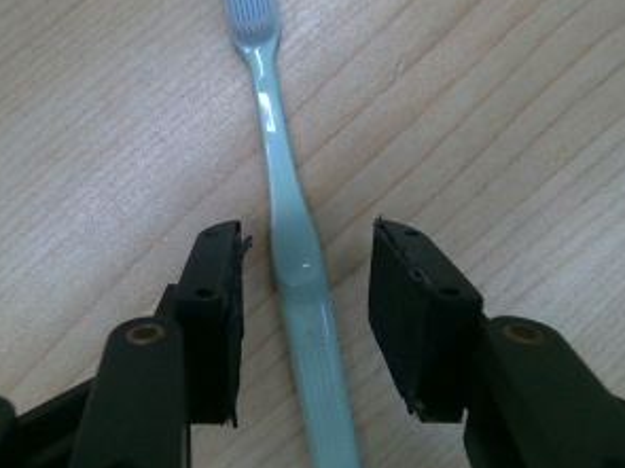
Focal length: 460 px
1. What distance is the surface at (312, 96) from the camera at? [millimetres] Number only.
117
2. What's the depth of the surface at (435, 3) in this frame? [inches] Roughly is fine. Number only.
5
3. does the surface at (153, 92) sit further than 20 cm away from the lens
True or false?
False
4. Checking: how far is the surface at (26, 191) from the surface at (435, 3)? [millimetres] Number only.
115
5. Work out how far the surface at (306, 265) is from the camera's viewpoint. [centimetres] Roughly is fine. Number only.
12
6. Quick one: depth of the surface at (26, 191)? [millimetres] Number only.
112
